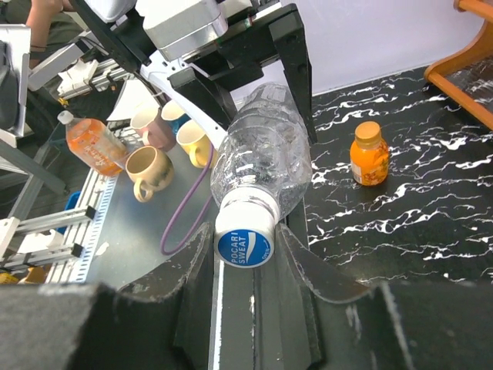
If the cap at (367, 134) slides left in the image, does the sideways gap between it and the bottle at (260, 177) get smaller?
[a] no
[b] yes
b
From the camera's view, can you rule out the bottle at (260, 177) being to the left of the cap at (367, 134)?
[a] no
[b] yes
a
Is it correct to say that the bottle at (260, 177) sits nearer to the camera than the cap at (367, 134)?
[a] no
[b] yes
b
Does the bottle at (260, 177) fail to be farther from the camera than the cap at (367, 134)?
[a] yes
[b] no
a
